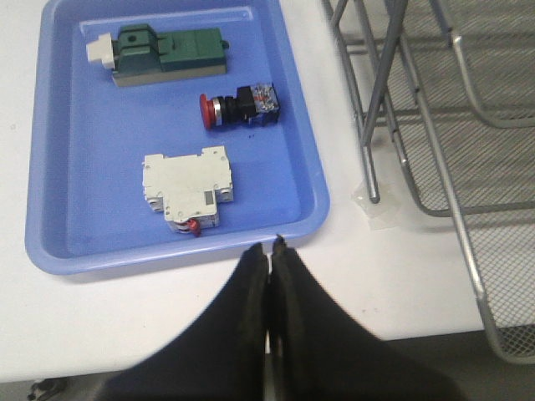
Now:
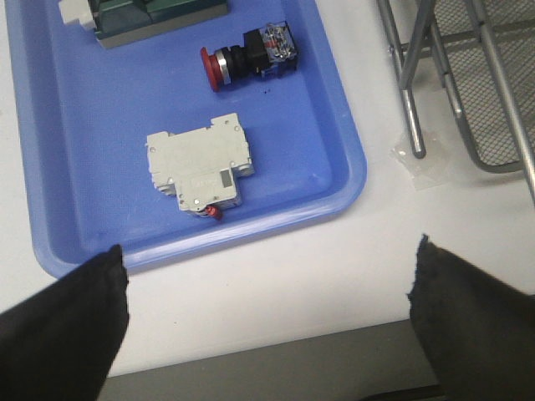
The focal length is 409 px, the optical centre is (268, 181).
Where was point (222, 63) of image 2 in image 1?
[217, 107]
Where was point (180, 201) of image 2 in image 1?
[166, 212]
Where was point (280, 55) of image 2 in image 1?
[265, 107]
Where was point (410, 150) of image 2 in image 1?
[367, 196]
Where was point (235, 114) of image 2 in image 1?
[223, 147]
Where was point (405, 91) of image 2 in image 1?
[364, 148]
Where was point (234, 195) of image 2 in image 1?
[214, 213]
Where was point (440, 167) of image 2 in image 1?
[390, 213]
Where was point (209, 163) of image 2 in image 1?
[196, 183]
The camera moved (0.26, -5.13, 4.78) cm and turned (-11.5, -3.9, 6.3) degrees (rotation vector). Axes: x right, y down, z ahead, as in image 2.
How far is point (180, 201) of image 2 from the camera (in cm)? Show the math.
Match in image 1: (166, 212)
Lens distortion: small
With the camera's turn undone = (166, 212) rotated by (11.5, 3.9, -6.3) degrees = (194, 139)
Shift in y = 139 - 201 = -62 px
Pixels from centre = 139 - 181 = -42 px
Depth = (focal length * move down - pixels from centre * move ahead) / shift = (409 * (-5.13) - (-42) * 4.78) / (-62) = (-2098.17 - (-200.76)) / (-62) = -1897.41 / (-62) = 30.6 cm
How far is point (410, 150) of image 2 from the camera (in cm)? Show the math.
Match in image 1: (367, 196)
Lens distortion: small
With the camera's turn undone = (367, 196) rotated by (11.5, 3.9, -6.3) degrees = (395, 100)
Shift in y = 100 - 150 = -50 px
Pixels from centre = 100 - 181 = -81 px
Depth = (focal length * move down - pixels from centre * move ahead) / shift = (409 * (-5.13) - (-81) * 4.78) / (-50) = (-2098.17 - (-387.18)) / (-50) = -1710.99 / (-50) = 34.2 cm
